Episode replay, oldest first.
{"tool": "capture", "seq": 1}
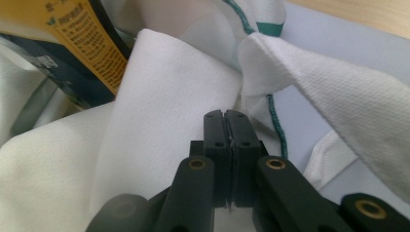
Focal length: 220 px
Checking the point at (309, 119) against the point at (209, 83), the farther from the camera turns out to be the point at (309, 119).
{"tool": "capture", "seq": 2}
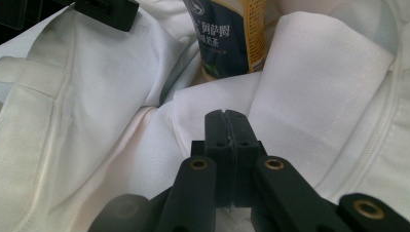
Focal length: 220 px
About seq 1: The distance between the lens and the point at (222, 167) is 79 millimetres.
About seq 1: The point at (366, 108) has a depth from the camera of 65 millimetres.
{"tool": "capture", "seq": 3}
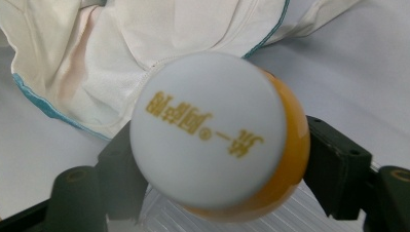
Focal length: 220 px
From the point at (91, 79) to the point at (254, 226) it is 177 millimetres.
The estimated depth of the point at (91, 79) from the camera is 151 millimetres.
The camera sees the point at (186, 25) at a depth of 182 millimetres.
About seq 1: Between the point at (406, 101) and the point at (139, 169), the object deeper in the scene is the point at (139, 169).
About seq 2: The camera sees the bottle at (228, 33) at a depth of 146 millimetres.
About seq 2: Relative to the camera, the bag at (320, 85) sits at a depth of 130 millimetres.
